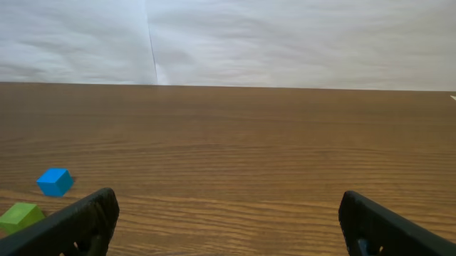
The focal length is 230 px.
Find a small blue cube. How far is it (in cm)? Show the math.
Pixel: (54, 182)
Opposite edges: (43, 193), (67, 170)
Apparent size = sqrt((67 - 43)^2 + (193 - 170)^2) = 33 px
Physical size: about 4.2 cm
Depth = focal length * physical size / apparent size = 230 * 4.2 / 33 = 29.3 cm
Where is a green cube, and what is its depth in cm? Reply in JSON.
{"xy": [24, 214], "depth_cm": 26.1}
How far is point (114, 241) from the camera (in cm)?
26.4
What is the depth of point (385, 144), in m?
0.41
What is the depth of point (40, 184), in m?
0.31
